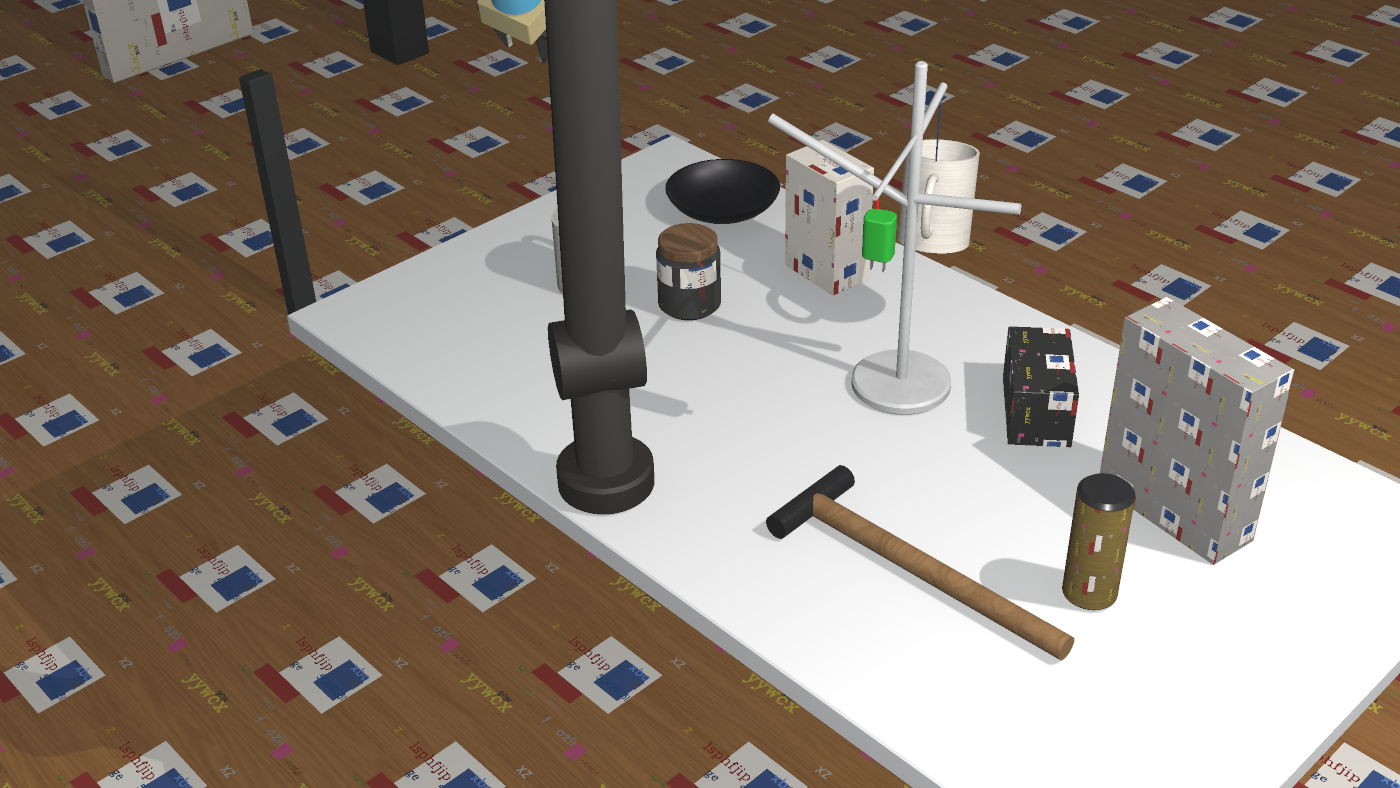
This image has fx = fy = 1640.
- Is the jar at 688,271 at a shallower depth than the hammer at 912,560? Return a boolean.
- False
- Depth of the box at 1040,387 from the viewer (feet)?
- 5.7 feet
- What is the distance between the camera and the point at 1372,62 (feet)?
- 12.9 feet
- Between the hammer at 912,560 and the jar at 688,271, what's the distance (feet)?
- 1.7 feet
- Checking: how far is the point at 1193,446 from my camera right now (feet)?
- 5.2 feet
